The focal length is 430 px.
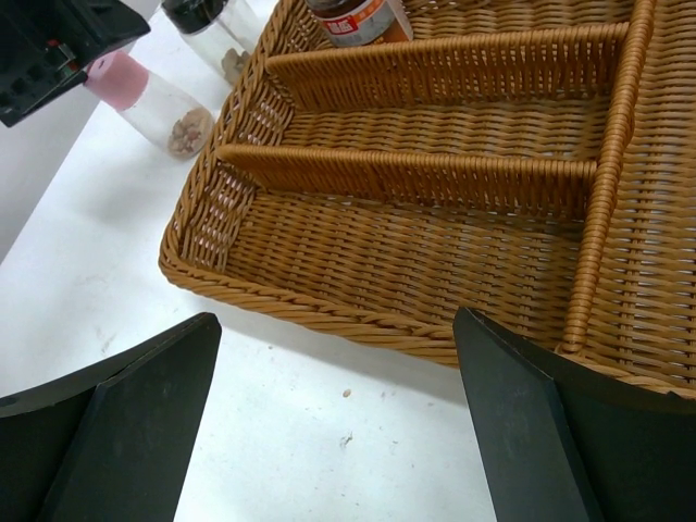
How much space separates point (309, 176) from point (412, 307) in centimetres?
11.8

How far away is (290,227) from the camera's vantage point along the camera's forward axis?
329 millimetres

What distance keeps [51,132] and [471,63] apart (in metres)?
0.62

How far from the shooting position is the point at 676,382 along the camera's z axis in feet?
0.62

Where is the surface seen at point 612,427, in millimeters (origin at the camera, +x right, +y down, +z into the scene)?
(37, 23, 59)

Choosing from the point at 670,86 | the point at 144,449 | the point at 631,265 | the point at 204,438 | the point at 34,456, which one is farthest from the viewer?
the point at 204,438

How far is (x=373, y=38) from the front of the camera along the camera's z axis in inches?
12.34

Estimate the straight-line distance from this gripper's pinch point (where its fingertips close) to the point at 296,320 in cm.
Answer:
8.7

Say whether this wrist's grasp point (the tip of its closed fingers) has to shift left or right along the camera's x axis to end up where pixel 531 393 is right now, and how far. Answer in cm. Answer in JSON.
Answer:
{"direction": "right", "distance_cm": 4.2}

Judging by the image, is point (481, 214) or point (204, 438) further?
point (204, 438)

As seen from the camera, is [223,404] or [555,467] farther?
[223,404]

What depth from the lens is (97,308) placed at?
416 millimetres

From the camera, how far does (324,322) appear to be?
223 millimetres

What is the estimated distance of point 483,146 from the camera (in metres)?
0.28

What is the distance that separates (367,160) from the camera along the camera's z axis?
0.831ft

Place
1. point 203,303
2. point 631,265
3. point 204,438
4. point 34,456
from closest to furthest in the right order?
point 34,456 < point 631,265 < point 204,438 < point 203,303

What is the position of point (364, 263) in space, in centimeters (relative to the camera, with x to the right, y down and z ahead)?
(1.0, -0.1, 28.9)

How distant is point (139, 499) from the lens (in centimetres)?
9.3

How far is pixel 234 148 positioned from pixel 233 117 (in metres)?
0.04

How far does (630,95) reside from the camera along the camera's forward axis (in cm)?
19.5

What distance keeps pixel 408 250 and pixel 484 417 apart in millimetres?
168

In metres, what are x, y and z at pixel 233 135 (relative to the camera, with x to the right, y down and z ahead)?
(-0.090, -0.100, 0.330)

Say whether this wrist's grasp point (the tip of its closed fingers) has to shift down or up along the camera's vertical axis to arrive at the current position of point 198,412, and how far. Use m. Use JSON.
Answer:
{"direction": "down", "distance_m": 0.025}

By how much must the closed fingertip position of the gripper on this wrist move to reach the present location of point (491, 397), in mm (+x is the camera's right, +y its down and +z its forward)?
(42, 15, -38)

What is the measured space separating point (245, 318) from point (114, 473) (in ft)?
0.81

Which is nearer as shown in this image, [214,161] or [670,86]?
[670,86]

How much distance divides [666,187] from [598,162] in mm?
61
